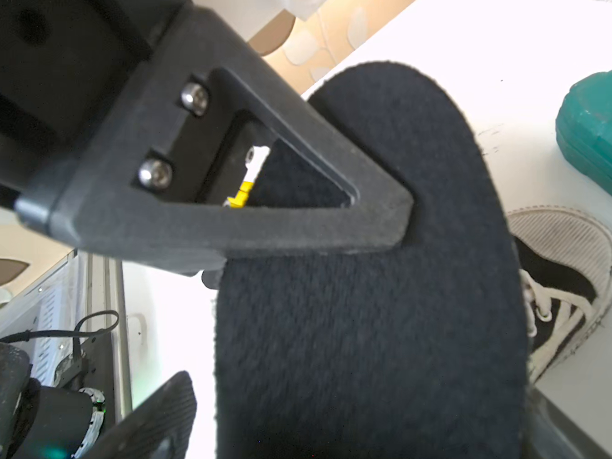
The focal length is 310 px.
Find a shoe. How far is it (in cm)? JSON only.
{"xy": [570, 256], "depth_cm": 20.2}
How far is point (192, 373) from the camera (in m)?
0.315
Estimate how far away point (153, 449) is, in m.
0.079
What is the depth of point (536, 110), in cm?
31.9
